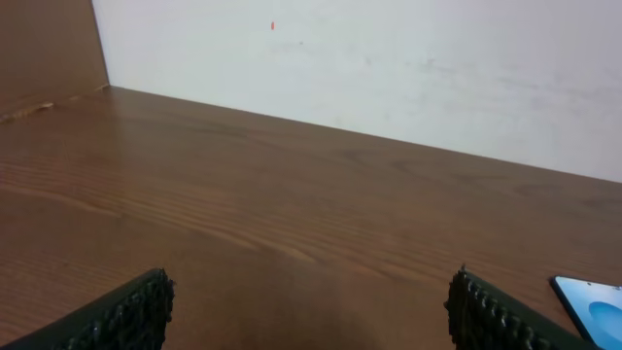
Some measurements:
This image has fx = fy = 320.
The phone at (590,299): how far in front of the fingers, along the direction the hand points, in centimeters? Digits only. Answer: 15.6
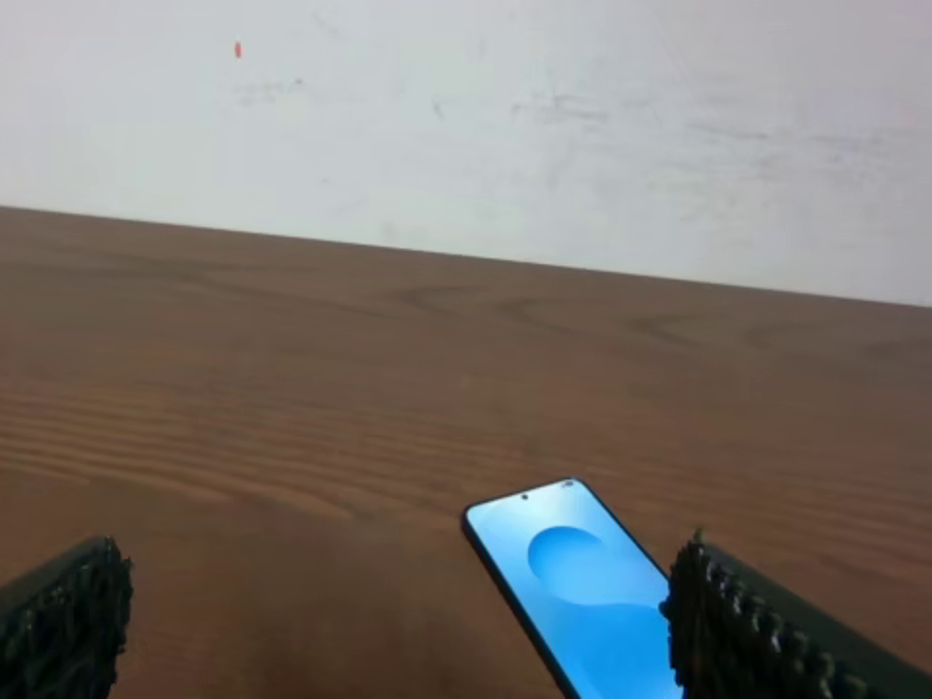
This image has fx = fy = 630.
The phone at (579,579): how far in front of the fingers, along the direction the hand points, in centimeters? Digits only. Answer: 14.1
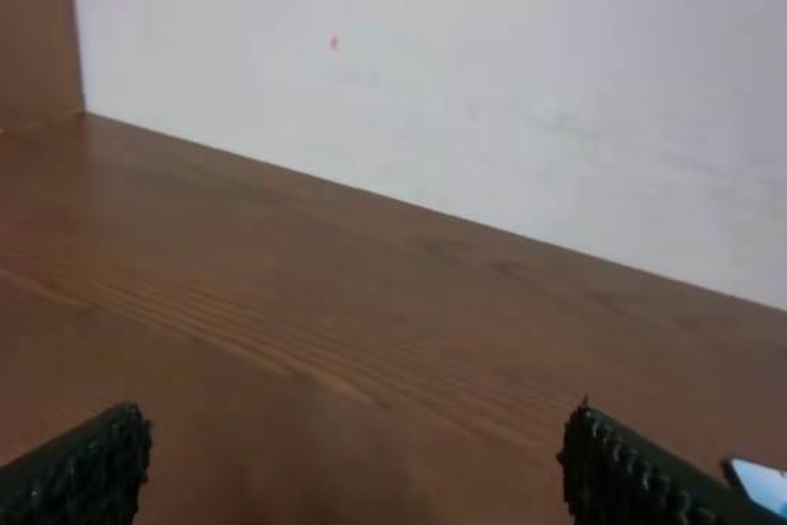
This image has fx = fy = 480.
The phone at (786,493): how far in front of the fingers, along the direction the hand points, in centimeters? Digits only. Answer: 14.4
